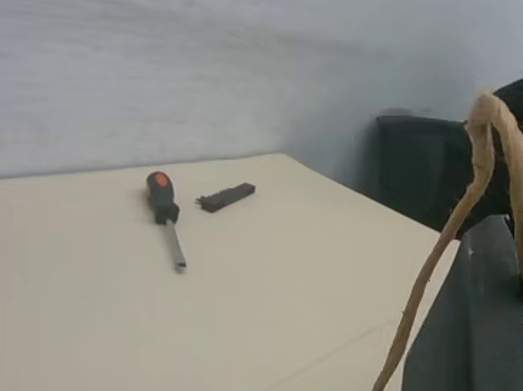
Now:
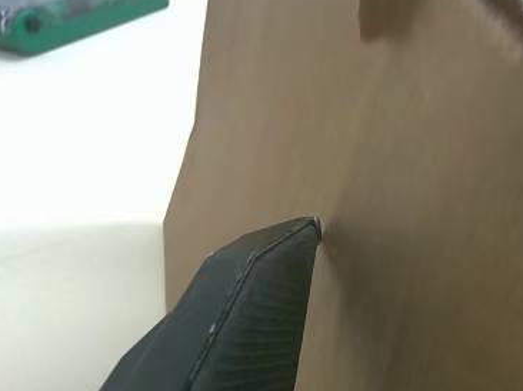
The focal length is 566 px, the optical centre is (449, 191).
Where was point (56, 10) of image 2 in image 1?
out of view
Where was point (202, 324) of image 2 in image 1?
on the gripper
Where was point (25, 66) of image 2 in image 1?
out of view
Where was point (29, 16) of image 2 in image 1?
out of view
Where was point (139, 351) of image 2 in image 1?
on the gripper
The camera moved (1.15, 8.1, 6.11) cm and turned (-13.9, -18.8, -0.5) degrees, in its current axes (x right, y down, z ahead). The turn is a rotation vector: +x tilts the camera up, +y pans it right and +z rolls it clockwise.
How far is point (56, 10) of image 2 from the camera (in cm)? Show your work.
Same point in image 1: out of view, so can't triangulate
Depth by eye ≈ 45.2 cm
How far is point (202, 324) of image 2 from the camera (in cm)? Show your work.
Same point in image 1: it moves with the camera, so can't triangulate
Depth by eye ≈ 6.3 cm
